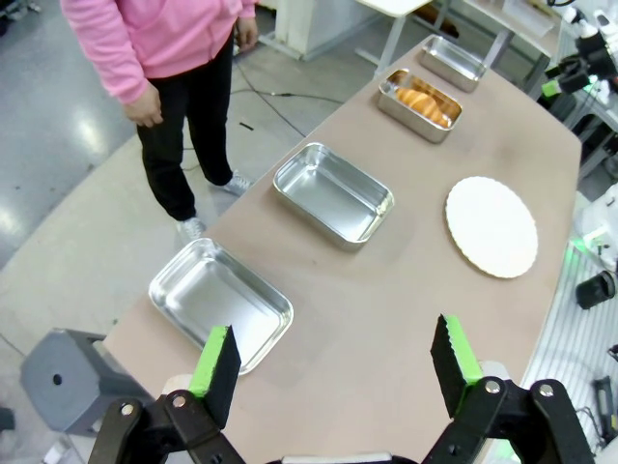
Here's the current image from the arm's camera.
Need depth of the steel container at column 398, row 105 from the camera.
689 mm

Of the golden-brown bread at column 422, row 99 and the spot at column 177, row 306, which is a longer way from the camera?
the golden-brown bread at column 422, row 99

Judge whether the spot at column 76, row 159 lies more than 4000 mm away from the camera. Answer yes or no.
no

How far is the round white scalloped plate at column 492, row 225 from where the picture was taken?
633 mm

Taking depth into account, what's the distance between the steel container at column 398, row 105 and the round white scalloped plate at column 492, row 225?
315 mm

